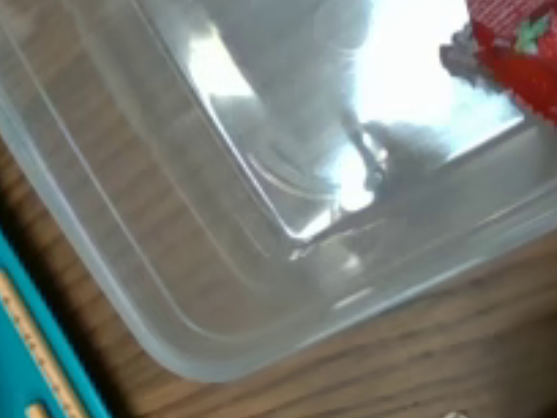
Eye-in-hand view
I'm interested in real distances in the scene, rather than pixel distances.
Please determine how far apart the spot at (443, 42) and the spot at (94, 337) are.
around 16.0 cm

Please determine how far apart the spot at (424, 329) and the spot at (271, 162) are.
around 7.3 cm

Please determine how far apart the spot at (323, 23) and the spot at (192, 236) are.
around 8.3 cm

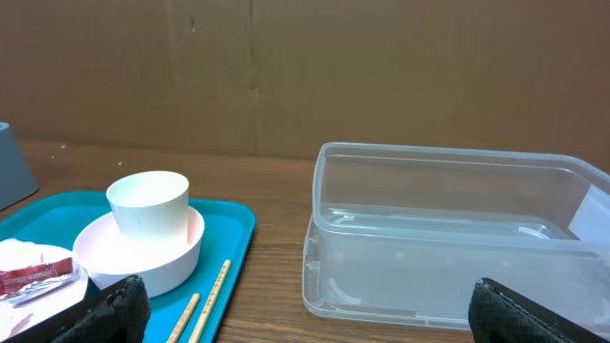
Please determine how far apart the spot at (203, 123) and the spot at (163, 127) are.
around 8.4 cm

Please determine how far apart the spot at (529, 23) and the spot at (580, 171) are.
around 24.9 cm

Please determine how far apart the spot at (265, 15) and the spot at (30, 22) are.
around 42.4 cm

